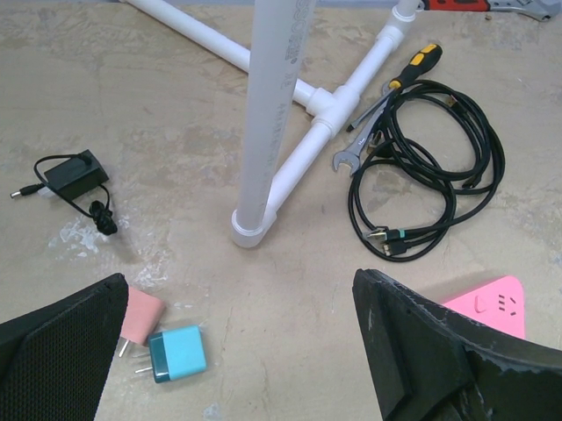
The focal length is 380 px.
1. Along the gripper's pointing direction, how far is the fingertip plane from the teal plug?
50mm
2. is the teal plug on the gripper's right side
Write 1 for yes and 0 for no.
0
